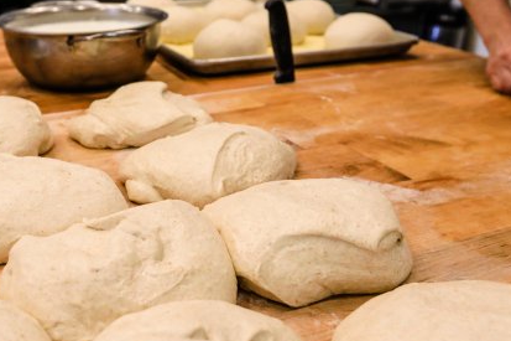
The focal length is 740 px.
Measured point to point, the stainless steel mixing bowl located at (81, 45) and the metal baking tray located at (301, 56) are 38.0 centimetres apart.
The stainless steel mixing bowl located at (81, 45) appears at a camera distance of 103.7 centimetres.
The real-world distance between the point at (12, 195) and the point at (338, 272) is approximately 32.5 centimetres.
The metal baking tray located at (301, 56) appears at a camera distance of 122.1 centimetres.
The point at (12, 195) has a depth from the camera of 73.7 centimetres.
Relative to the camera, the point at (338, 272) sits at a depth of 68.0 centimetres.
